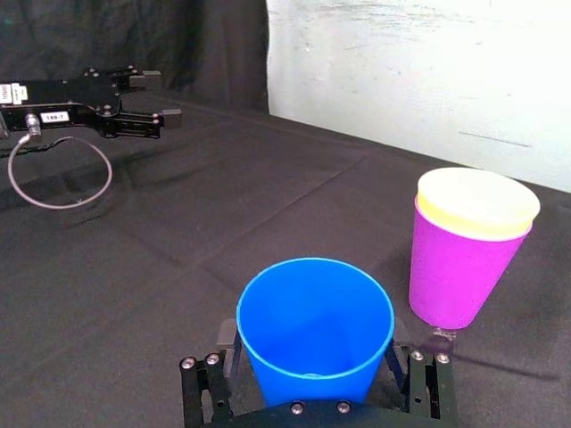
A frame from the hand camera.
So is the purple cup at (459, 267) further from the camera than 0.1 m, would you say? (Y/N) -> Y
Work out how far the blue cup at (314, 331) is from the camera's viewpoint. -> Around 0.190 m.
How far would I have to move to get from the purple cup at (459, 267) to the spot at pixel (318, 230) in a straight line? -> Looks like 0.153 m.
